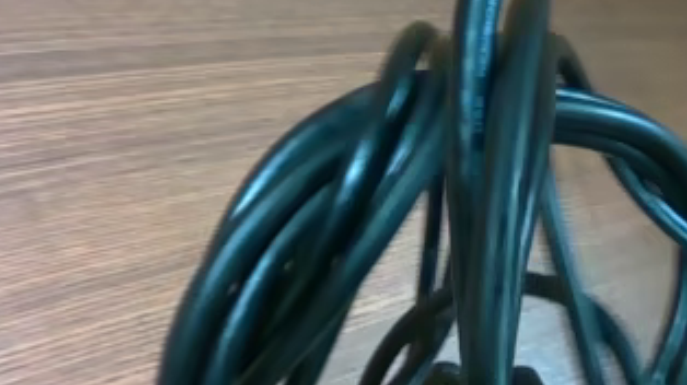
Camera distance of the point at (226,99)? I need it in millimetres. 379 millimeters
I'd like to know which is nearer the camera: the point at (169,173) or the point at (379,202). The point at (379,202)
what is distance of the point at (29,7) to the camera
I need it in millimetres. 359 millimeters
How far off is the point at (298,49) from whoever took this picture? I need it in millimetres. 406 millimeters
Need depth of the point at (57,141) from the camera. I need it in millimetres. 343 millimeters
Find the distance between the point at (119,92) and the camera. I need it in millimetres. 361 millimeters
